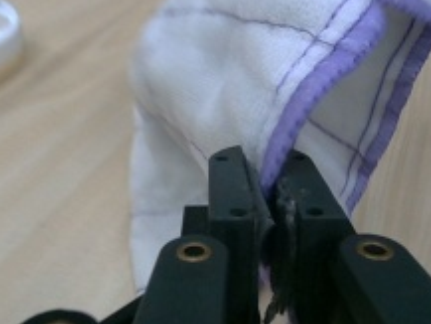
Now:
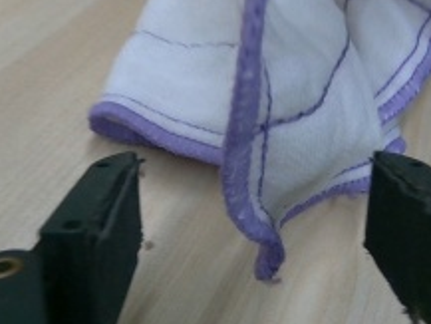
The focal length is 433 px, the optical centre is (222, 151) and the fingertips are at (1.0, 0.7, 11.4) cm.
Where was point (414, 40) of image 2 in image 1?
[345, 177]
